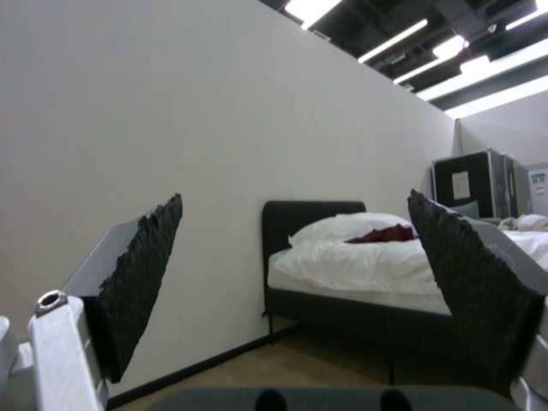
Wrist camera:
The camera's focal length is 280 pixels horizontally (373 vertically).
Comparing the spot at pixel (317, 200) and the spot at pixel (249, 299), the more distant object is the spot at pixel (317, 200).
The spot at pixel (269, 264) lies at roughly 2.1 m from the camera.
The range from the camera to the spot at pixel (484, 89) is 6.3 m.
